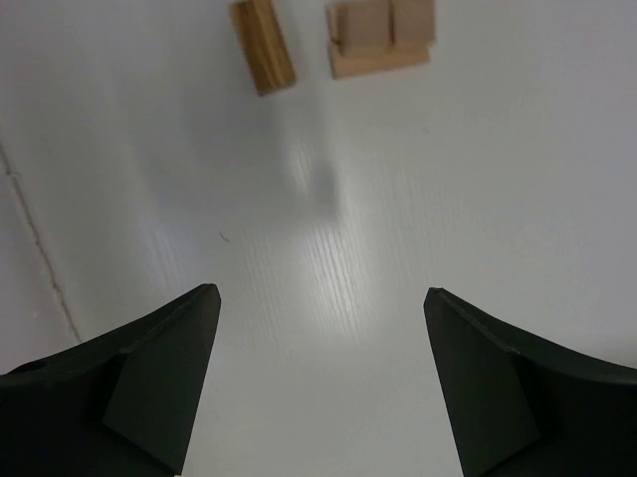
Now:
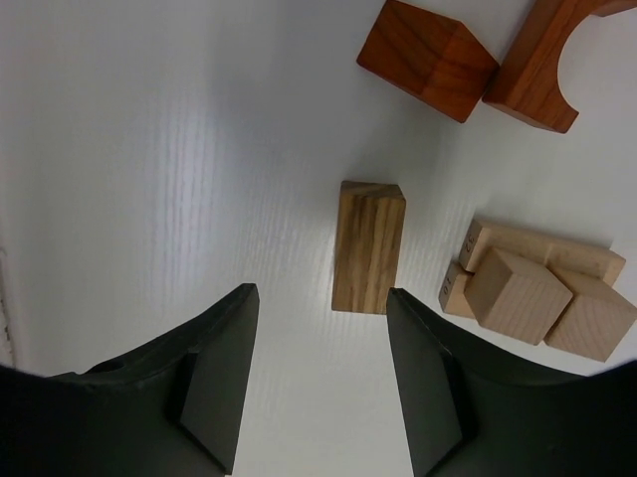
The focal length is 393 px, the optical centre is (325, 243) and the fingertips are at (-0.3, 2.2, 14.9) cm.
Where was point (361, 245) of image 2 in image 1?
[255, 33]
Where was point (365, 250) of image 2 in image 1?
[259, 36]
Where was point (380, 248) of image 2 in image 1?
[267, 30]
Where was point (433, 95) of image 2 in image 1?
out of view
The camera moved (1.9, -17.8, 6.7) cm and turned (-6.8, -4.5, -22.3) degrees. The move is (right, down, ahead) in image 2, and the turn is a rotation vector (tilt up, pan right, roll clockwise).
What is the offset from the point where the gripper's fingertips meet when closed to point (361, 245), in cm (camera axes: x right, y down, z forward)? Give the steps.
Match in image 1: (255, 33)
Lens distortion: small
Corrected for the turn = (255, 33) rotated by (6.8, 4.5, 22.3) degrees = (382, -36)
Shift in y = -36 - 245 = -281 px
Pixels from centre = -36 - 243 = -279 px
Depth = (focal length · move down - pixels from centre · move ahead) / shift = (393 · (-17.8) - (-279) · 6.7) / (-281) = (-6995.4 - (-1869.3)) / (-281) = -5126.1 / (-281) = 18.2 cm
Right of the camera = (x - centre x) · depth / focal length = (361 - 325) · 18.2 / 393 = 1.7 cm
Down from the camera = (y - centre y) · depth / focal length = (245 - 243) · 18.2 / 393 = 0.1 cm
From the fingertips = (right, down, depth) - fingertips = (1.7, 0.1, 18.2) - (-0.3, 2.2, 14.9) = (2.0, -2.1, 3.3) cm
Between the fingers? no
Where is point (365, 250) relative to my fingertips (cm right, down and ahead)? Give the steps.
Match in image 1: (259, 36)
Lens distortion: small
Corrected for the turn = (259, 36) rotated by (6.8, 4.5, 22.3) degrees = (385, -31)
Shift in y = -31 - 250 = -281 px
Pixels from centre = -31 - 243 = -274 px
Depth = (focal length · move down - pixels from centre · move ahead) / shift = (393 · (-17.8) - (-274) · 6.7) / (-281) = (-6995.4 - (-1835.8)) / (-281) = -5159.6 / (-281) = 18.4 cm
Right of the camera = (x - centre x) · depth / focal length = (365 - 325) · 18.4 / 393 = 1.9 cm
Down from the camera = (y - centre y) · depth / focal length = (250 - 243) · 18.4 / 393 = 0.3 cm
From the fingertips = (right, down, depth) - fingertips = (1.9, 0.3, 18.4) - (-0.3, 2.2, 14.9) = (2.2, -1.9, 3.5) cm
Between the fingers? no
